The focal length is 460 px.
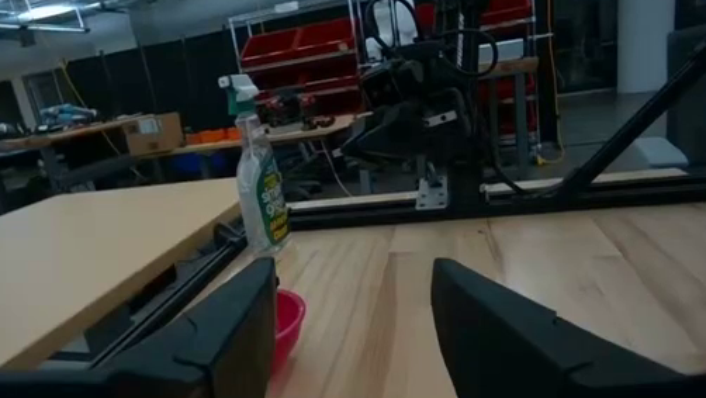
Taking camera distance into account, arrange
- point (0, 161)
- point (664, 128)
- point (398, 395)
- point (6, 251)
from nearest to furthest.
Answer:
point (398, 395) → point (6, 251) → point (664, 128) → point (0, 161)

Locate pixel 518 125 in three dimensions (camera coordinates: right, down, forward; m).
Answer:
(0.929, -0.414, 2.641)

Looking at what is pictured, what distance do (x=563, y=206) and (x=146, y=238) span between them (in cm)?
66.5

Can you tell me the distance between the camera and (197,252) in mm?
716

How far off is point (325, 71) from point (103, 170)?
6.286 ft

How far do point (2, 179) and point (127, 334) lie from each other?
3.21m

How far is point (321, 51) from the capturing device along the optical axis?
3815 millimetres

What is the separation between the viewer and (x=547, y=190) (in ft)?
2.35

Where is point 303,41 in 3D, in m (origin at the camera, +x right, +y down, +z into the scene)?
(-0.431, -1.340, 3.863)

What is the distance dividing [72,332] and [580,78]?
5043 millimetres

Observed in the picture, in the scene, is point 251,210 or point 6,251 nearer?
point 251,210

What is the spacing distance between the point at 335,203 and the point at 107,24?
513.9 cm

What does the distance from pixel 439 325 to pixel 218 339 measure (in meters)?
0.06

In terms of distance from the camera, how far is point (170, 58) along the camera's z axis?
4347 mm

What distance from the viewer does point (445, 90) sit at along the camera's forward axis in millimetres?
503

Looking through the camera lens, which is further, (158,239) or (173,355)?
(158,239)

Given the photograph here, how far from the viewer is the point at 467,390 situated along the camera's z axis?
0.09 metres

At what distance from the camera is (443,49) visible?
559mm

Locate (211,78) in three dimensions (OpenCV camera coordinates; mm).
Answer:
(-1337, -1140, 4218)

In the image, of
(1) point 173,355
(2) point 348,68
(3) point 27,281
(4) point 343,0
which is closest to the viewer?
(1) point 173,355

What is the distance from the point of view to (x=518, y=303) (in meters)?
0.08

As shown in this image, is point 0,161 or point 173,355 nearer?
point 173,355

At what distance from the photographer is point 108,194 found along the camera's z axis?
45.00 inches
